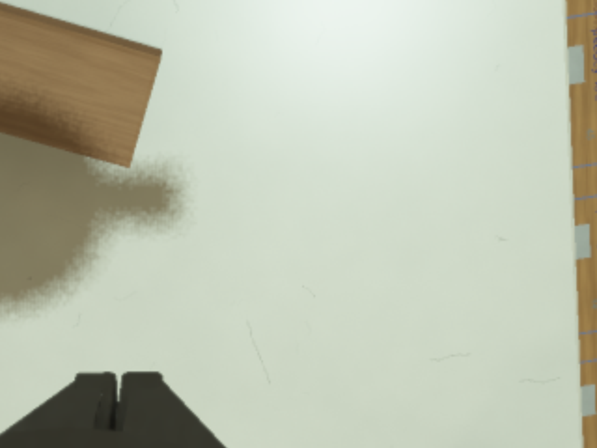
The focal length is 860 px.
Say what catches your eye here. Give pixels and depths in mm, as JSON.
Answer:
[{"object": "block", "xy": [53, 83], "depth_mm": 252}]

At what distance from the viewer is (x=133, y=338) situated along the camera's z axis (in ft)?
1.005

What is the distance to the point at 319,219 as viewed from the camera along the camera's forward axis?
301 mm

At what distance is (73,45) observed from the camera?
0.818ft

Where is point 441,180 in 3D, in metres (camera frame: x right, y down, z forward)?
(0.048, -0.015, 0.303)

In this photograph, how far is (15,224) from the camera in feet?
0.939

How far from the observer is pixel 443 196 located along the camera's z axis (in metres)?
0.305

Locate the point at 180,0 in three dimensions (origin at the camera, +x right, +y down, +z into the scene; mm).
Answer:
(-38, -72, 270)

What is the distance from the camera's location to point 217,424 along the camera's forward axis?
322 mm

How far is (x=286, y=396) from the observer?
1.057ft

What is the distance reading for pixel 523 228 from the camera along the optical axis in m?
0.313
